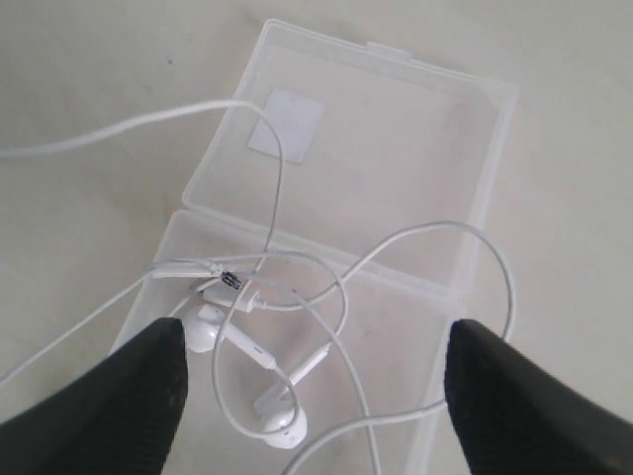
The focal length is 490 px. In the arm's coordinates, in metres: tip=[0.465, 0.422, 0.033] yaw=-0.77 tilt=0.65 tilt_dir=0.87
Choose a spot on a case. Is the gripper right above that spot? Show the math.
Case: pixel (396, 148)
Going straight down, the gripper lands at: (323, 358)
Gap right in the image ≈ 0.030 m
Gap up in the image ≈ 0.087 m
Image right, in the arm's axes = (cos(yaw), sin(yaw)) = (cos(-0.77), sin(-0.77)) = (0.718, -0.696)
Image up, in the arm's axes = (-sin(yaw), cos(yaw)) = (0.696, 0.718)
Move = gap right · image right + gap up · image up = 0.030 · (0.718, -0.696) + 0.087 · (0.696, 0.718) = (0.082, 0.042) m
Goal = tip + move = (0.465, 0.422) + (0.082, 0.042) = (0.547, 0.464) m
Length of the move = √(0.082² + 0.042²) = 0.092 m
Lined up (within 0.02 m)? 0.092 ≥ 0.02, so no
